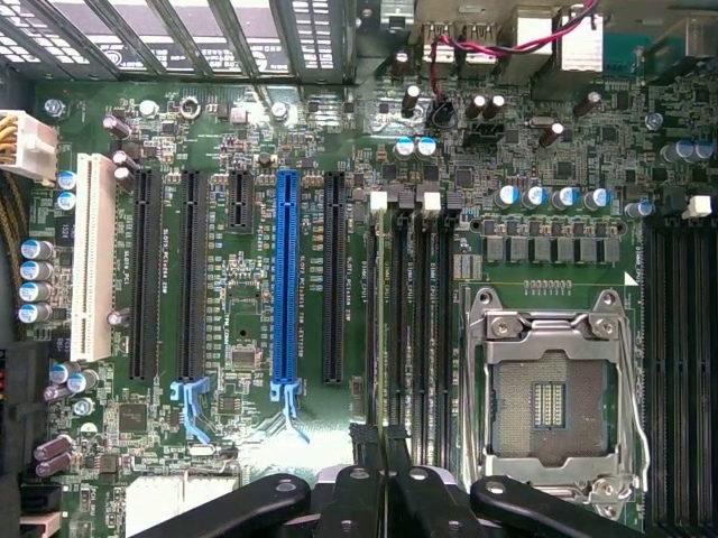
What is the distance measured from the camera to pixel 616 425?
19.7 centimetres

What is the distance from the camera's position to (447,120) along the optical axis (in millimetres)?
198

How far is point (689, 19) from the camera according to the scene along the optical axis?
181mm

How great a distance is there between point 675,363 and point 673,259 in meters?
0.048

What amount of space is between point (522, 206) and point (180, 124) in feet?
0.528

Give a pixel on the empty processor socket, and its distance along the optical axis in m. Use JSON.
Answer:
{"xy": [550, 392], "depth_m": 0.197}

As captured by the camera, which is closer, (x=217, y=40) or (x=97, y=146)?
(x=217, y=40)

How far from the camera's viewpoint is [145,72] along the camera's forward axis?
7.63 inches

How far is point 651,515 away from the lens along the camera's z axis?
0.196m

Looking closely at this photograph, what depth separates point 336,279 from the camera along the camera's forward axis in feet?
0.649

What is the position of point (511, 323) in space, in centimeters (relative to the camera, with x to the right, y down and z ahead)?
(6.8, 2.2, 19.6)

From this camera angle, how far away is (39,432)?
0.187 meters

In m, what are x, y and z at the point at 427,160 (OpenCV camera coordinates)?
(0.032, -0.052, 0.202)

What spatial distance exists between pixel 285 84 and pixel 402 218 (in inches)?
3.26

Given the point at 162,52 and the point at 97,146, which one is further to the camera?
the point at 97,146

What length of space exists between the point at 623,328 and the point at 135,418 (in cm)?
22.3

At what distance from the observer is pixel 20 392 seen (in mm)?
177

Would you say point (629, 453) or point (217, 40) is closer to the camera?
point (217, 40)
